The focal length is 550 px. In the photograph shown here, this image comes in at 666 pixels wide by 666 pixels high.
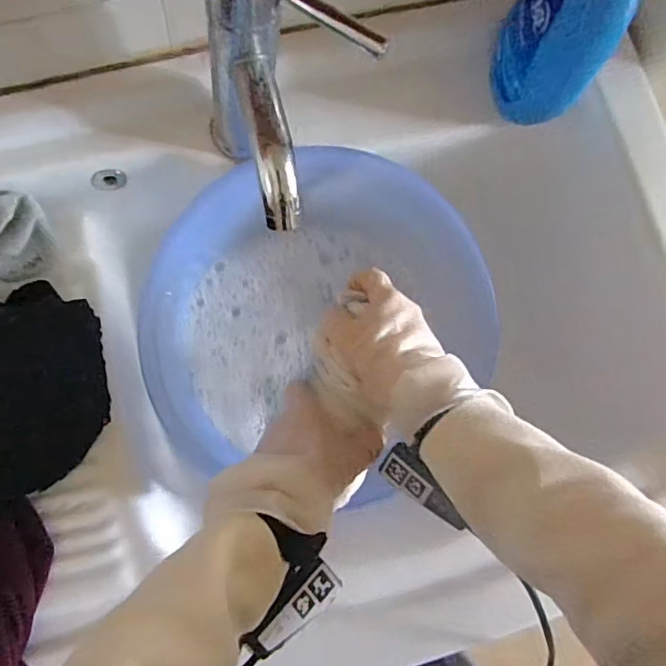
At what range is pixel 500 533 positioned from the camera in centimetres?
32.0

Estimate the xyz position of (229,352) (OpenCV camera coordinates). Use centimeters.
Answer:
(-10.9, 2.1, 55.7)

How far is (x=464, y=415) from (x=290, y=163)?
19.2 cm

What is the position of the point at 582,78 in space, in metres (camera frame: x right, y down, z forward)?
(0.188, -0.195, 0.460)

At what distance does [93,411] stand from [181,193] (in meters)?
0.22

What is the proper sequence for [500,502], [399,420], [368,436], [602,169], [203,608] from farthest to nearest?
[602,169], [368,436], [399,420], [500,502], [203,608]

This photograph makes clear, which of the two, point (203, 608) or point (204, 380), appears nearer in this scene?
point (203, 608)

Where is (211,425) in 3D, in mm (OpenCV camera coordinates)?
(-123, 93, 534)

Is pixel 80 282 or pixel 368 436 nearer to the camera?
pixel 368 436

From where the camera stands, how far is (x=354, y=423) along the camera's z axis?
1.407ft

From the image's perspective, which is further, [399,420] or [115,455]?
[115,455]

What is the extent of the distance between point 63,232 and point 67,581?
305 millimetres

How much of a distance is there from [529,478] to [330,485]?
13.1 cm

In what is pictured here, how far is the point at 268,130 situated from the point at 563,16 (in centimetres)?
24.6

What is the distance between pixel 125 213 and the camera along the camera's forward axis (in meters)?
0.51

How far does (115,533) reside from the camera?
427 mm

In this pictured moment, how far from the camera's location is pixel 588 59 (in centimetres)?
45.0

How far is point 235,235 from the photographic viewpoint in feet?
1.85

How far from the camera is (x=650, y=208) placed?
0.51 metres

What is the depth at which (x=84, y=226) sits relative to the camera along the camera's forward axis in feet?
1.63

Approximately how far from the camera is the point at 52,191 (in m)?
0.47

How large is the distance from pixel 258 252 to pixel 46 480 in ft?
0.98

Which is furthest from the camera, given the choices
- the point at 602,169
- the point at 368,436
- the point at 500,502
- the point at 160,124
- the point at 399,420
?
the point at 602,169
